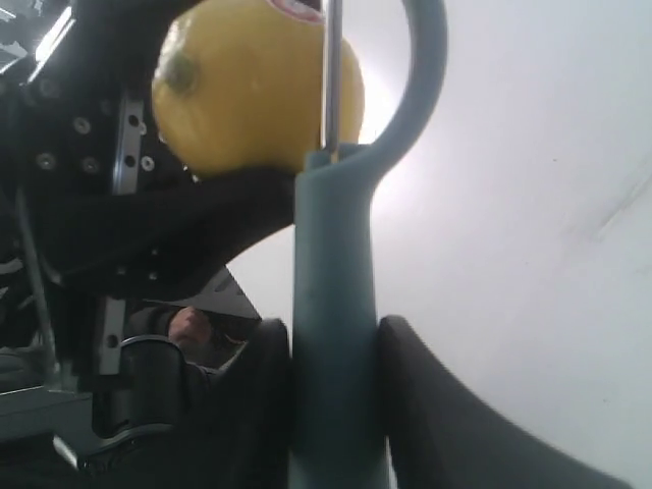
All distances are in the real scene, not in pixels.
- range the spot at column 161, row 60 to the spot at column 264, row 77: 1.0 inches
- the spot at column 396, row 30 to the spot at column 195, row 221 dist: 19.9 inches
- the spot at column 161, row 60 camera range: 4.7 inches
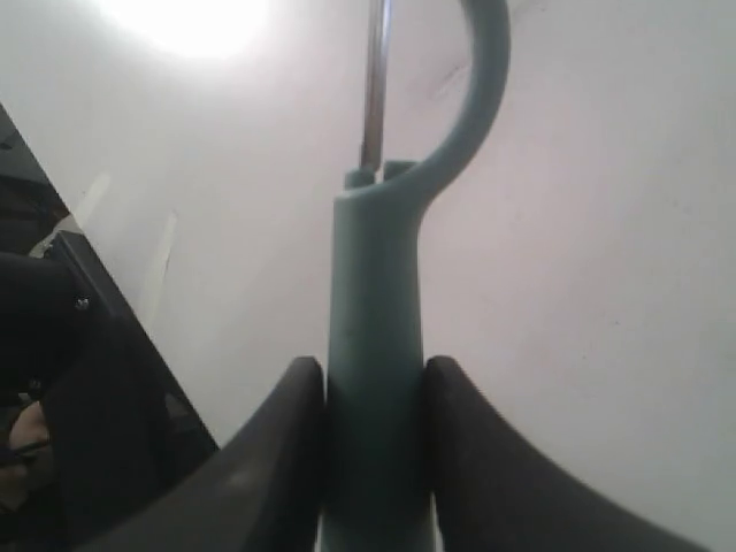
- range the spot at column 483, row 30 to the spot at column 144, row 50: 16.4 inches
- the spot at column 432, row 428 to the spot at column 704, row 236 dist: 6.6 inches
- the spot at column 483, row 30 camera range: 4.6 inches
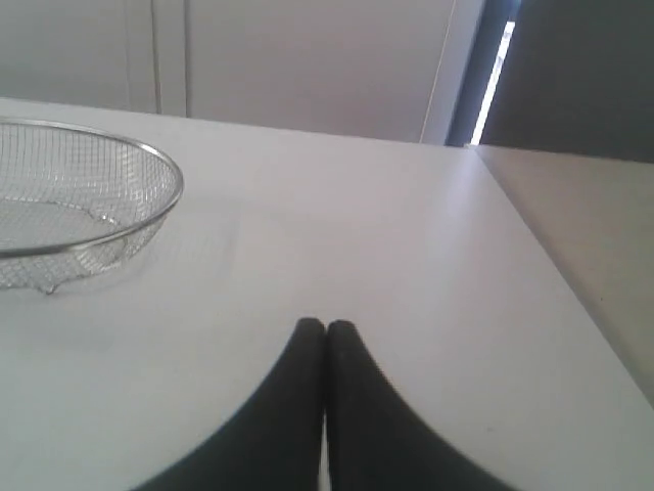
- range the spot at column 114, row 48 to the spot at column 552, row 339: 34.0 inches
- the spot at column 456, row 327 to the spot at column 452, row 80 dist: 25.1 inches
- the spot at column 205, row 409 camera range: 12.1 inches
